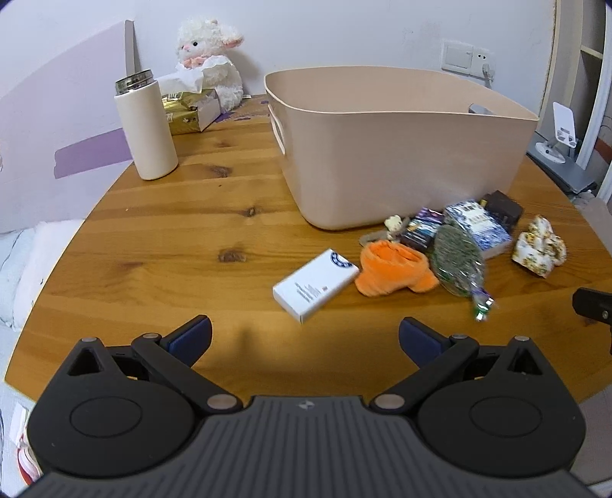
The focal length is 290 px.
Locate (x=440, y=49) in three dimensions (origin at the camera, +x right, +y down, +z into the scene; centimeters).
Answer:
(33.9, -50.6, 53.2)

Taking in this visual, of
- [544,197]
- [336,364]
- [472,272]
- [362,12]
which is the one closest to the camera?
[336,364]

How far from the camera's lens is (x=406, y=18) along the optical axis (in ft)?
1.593

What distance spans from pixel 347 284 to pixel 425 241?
7.3 cm

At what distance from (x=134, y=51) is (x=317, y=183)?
71.8 centimetres

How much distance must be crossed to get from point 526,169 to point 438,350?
455 mm

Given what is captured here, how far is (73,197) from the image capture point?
668mm

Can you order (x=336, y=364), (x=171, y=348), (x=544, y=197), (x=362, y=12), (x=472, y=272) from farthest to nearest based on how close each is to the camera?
(x=362, y=12) → (x=544, y=197) → (x=472, y=272) → (x=336, y=364) → (x=171, y=348)

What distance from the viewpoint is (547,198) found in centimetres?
30.7

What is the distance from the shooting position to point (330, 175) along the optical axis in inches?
8.17

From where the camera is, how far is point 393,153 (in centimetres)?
19.8

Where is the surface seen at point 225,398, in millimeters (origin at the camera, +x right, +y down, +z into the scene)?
(-20, 37, 62)

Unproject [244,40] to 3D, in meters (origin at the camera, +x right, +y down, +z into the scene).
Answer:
(-0.147, -0.496, 0.535)

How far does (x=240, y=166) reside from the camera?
36.5 centimetres

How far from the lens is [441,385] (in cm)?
6.8

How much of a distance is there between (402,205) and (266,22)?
581 mm

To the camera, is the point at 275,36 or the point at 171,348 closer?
the point at 171,348

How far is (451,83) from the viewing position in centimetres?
33.7

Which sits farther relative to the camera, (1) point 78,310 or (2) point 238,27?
(2) point 238,27

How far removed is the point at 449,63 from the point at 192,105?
626 millimetres

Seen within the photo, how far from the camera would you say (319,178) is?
0.699ft

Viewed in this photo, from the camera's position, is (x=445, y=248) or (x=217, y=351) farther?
(x=445, y=248)
